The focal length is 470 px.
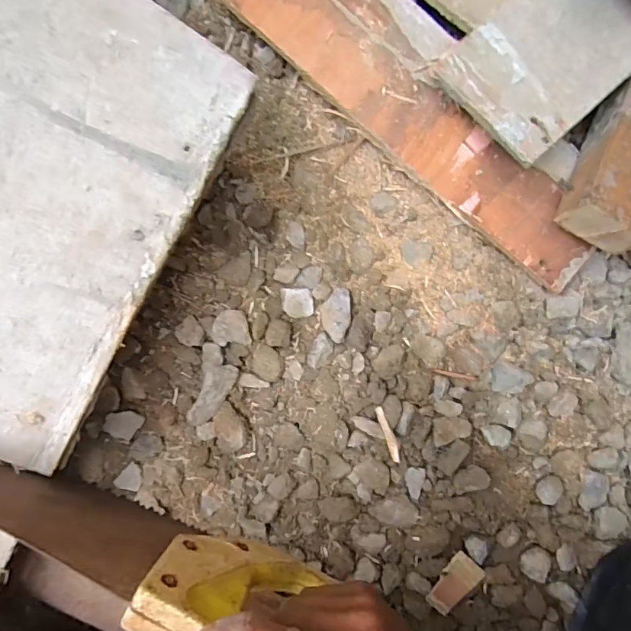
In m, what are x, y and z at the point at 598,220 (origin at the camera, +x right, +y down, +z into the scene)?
(0.184, -0.062, 0.304)

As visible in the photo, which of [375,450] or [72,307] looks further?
[375,450]

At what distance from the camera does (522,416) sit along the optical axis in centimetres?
35.2

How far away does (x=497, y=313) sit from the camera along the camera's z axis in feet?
1.142

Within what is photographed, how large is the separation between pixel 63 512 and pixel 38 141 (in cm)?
19.2

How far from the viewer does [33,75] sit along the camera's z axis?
0.770 feet

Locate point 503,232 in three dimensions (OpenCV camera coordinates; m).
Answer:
(0.138, -0.061, 0.344)

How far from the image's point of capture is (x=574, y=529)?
343 millimetres

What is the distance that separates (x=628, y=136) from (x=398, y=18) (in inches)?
7.12

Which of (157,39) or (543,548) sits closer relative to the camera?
(157,39)

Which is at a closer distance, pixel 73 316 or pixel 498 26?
pixel 73 316

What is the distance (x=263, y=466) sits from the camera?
0.373m

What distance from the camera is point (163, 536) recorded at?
27.8 centimetres

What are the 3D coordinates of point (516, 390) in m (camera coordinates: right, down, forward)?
(0.150, 0.056, 0.350)

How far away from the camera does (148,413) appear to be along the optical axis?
376 millimetres

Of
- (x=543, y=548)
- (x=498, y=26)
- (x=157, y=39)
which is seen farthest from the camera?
(x=543, y=548)

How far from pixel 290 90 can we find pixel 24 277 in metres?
0.241

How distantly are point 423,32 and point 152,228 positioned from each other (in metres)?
0.245

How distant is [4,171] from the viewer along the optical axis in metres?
0.242

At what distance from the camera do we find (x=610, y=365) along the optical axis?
344mm

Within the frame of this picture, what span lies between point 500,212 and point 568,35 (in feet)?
0.387

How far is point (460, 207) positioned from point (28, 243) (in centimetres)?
27.4

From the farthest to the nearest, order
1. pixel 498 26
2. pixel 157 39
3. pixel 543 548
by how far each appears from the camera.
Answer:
pixel 543 548
pixel 498 26
pixel 157 39
